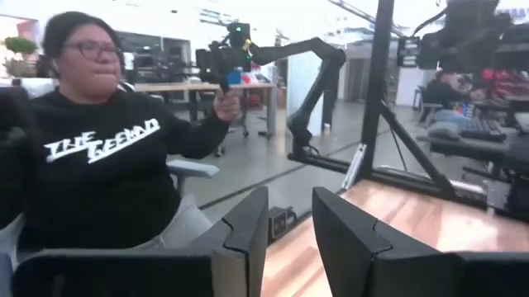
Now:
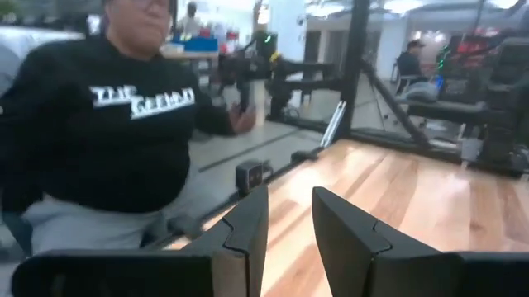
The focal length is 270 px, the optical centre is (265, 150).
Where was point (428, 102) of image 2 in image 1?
[451, 140]
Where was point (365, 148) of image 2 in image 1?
[387, 190]
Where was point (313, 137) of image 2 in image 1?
[334, 178]
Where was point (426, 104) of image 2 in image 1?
[450, 141]
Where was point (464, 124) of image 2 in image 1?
[491, 163]
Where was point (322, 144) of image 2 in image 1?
[344, 186]
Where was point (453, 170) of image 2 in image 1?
[478, 217]
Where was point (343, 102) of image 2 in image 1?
[363, 145]
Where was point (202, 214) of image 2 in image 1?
hidden
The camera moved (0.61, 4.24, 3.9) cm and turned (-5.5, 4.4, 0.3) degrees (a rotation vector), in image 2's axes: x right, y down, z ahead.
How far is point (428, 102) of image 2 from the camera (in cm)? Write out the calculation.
Same point in image 1: (451, 140)
Lens distortion: small
Without the rotation = (451, 140) rotated by (5.5, -4.4, -0.3) degrees = (423, 114)
Shift in y = 114 − 102 = 12 px
Pixels from centre = 114 − 150 = -36 px
Depth = (focal length × move down − pixels from centre × move ahead) ÷ shift = (270 × 4.24 − (-36) × 3.9) ÷ 12 = (1144.8 − (-140.4)) ÷ 12 = 1285.2 ÷ 12 = 107.1 cm
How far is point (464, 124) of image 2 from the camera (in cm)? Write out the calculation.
Same point in image 1: (491, 163)
Lens distortion: small
Without the rotation = (491, 163) rotated by (5.5, -4.4, -0.3) degrees = (458, 136)
Shift in y = 136 − 124 = 12 px
Pixels from centre = 136 − 150 = -14 px
Depth = (focal length × move down − pixels from centre × move ahead) ÷ shift = (270 × 4.24 − (-14) × 3.9) ÷ 12 = (1144.8 − (-54.6)) ÷ 12 = 1199.4 ÷ 12 = 100.0 cm
